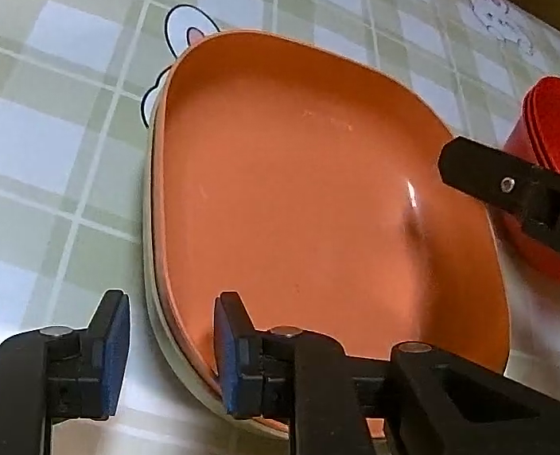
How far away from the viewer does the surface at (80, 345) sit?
10.0 centimeters

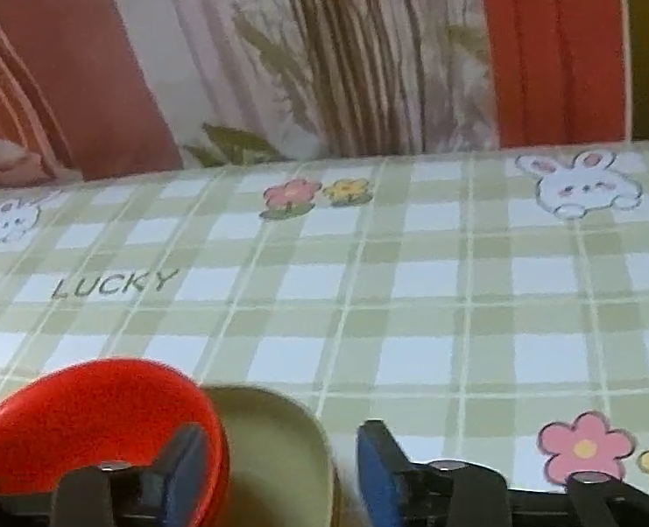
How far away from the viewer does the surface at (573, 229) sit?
37.7 centimeters

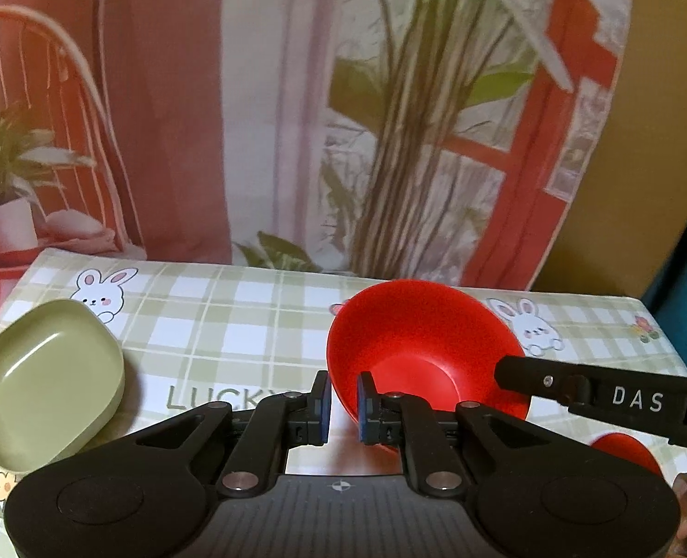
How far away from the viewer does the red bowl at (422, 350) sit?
22.6 centimeters

